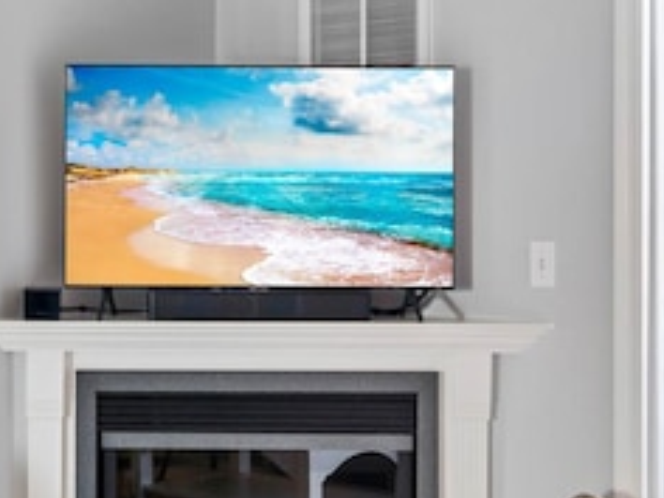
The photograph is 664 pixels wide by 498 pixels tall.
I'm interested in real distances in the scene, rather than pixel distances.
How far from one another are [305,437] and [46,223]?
852 mm

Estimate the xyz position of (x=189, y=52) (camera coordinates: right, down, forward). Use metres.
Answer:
(-0.40, -0.56, 4.21)

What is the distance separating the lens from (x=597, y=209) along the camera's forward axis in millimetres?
3662

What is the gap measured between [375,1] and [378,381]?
3.36 feet

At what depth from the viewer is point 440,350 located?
145 inches

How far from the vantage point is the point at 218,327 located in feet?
11.9

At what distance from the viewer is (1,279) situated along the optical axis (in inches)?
145

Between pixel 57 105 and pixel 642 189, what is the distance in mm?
1468

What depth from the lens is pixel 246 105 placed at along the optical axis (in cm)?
374

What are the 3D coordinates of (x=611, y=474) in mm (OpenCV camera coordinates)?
(672, 543, 3661)

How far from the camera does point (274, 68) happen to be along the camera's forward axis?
3730 millimetres

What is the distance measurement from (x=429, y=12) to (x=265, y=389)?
3.50 ft

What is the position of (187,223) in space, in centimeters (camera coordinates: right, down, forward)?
(-36, -6, 371)

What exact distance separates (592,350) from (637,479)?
1.06ft

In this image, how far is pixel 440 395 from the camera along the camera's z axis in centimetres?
375

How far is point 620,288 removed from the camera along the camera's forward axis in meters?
3.63

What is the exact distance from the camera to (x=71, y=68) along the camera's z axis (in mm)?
3679

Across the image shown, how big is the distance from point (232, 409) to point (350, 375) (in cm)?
31
